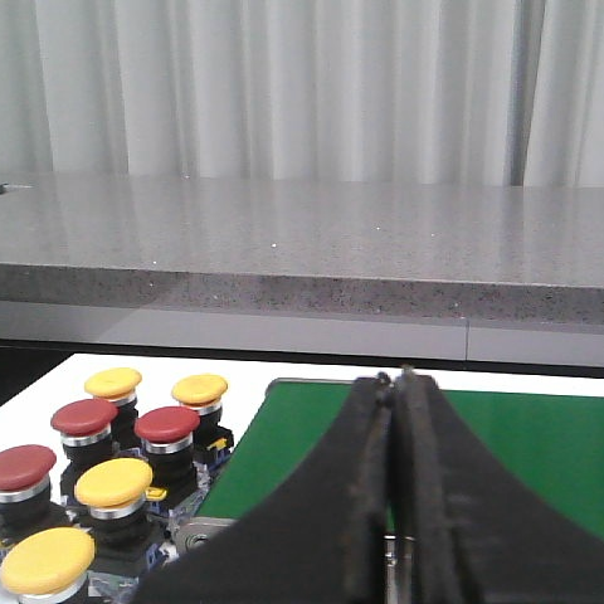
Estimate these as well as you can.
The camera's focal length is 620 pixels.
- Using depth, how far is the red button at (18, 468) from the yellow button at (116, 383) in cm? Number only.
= 10.4
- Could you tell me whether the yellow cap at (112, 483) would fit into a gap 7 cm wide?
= Yes.
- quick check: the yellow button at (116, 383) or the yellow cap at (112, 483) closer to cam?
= yellow cap
